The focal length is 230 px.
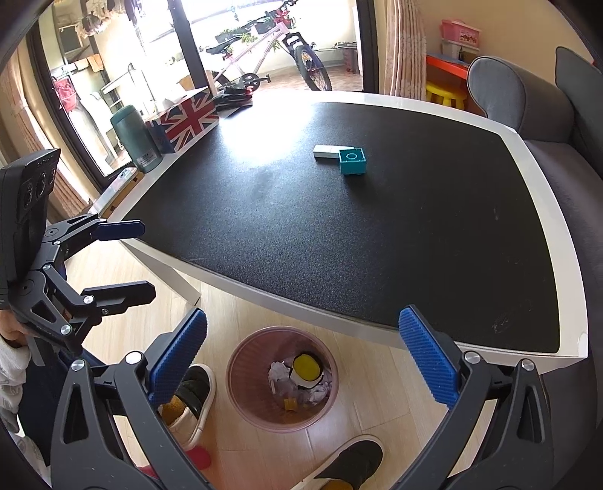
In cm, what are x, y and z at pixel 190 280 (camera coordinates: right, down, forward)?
(-40.4, 13.2, 77.0)

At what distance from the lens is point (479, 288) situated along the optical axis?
16.6 cm

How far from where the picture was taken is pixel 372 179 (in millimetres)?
271

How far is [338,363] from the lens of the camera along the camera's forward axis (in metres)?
0.549

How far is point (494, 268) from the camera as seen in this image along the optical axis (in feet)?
0.568

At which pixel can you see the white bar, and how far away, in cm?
(326,151), 30.5 cm

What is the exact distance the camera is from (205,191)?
31.3 centimetres

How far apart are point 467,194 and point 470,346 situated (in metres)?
0.189

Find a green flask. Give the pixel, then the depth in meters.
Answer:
(136,139), 0.350 meters

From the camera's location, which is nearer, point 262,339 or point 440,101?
point 262,339

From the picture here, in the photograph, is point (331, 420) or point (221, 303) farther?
point (221, 303)

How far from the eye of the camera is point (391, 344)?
0.583ft

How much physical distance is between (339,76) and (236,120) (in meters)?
2.187

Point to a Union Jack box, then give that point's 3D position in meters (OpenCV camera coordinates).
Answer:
(188, 117), at (-0.256, -0.288, 0.423)

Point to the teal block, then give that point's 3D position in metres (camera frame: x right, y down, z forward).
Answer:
(352, 160), at (0.063, -0.103, 0.268)

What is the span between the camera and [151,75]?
1839 millimetres

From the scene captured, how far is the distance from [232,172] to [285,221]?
146mm

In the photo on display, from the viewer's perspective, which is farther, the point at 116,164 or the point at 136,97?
the point at 136,97

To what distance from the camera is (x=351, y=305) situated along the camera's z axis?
0.184 meters

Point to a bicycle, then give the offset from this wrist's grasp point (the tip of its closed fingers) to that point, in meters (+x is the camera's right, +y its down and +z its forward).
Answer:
[263, 56], offset (-0.270, -1.372, 1.108)

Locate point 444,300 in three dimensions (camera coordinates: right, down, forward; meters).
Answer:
(0.124, 0.048, 0.169)

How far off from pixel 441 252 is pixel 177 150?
524 millimetres
